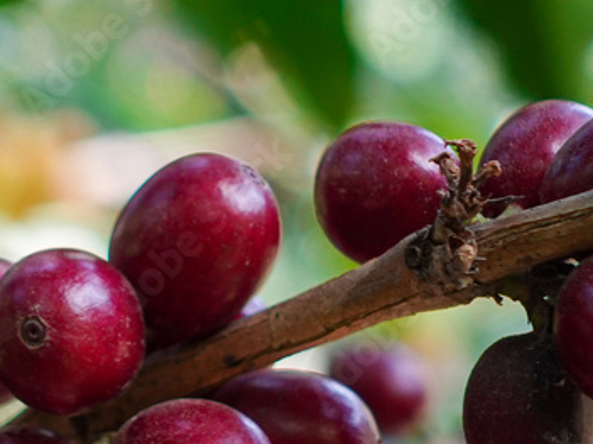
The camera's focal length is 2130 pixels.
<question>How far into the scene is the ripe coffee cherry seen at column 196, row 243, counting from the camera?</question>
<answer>~14.9 cm</answer>
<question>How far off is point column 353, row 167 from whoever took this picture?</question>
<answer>~14.9 cm</answer>
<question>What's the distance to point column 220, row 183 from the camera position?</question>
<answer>~15.1 cm</answer>
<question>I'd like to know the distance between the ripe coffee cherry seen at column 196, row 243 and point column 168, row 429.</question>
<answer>~1.4 cm</answer>
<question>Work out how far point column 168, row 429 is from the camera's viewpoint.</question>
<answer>~14.5 cm</answer>
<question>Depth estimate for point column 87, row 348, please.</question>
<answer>~14.5 cm</answer>
